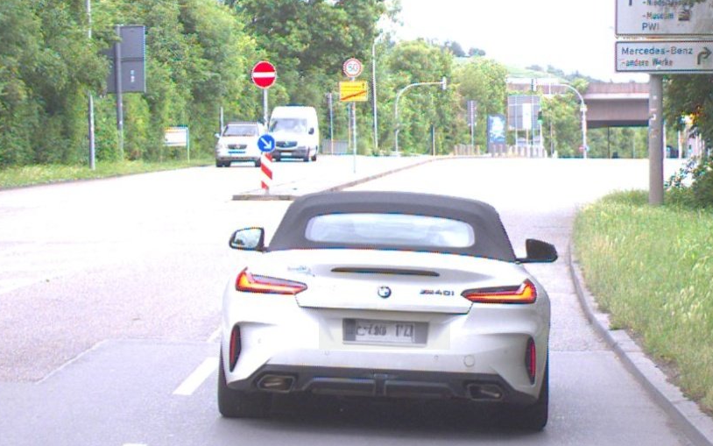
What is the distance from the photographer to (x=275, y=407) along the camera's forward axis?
16.3 meters

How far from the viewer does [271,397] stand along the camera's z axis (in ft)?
52.2

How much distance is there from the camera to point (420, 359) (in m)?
15.7

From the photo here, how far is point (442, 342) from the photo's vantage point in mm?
15753

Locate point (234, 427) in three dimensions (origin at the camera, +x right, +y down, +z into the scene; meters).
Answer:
(-0.67, 1.11, 16.52)

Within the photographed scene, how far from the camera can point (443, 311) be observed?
1573cm

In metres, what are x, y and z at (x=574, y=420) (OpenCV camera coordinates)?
(1.17, 1.06, 16.21)

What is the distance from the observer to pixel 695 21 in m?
52.6

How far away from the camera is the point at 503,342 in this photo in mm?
15741

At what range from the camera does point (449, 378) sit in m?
15.7

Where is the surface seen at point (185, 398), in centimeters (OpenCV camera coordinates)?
(-104, 105, 1825)

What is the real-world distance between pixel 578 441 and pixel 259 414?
1.79 metres

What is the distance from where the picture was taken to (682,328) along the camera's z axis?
22358mm
